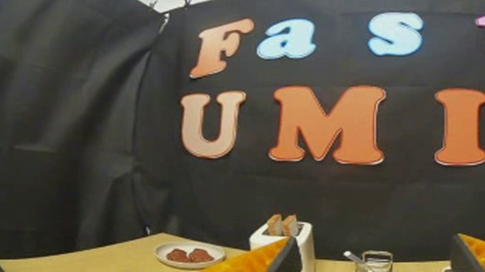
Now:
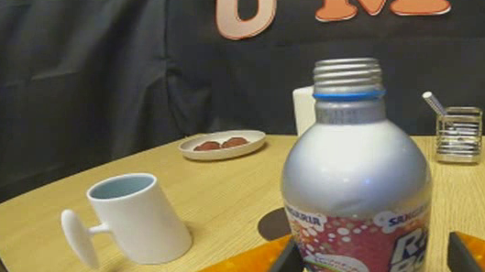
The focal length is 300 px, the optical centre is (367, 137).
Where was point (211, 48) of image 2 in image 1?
[174, 153]
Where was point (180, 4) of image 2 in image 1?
[150, 98]
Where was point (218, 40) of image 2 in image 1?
[182, 150]
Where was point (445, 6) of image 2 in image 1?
[379, 157]
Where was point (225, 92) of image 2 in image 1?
[183, 199]
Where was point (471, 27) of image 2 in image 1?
[399, 175]
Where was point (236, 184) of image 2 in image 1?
out of view
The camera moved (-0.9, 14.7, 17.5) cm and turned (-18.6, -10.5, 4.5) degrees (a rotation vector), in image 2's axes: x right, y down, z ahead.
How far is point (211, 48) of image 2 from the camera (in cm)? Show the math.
Match in image 1: (174, 153)
Lens distortion: too large to triangulate
Depth ≈ 87.8 cm
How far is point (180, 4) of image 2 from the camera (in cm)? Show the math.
Match in image 1: (150, 98)
Lens distortion: too large to triangulate
Depth ≈ 82.1 cm
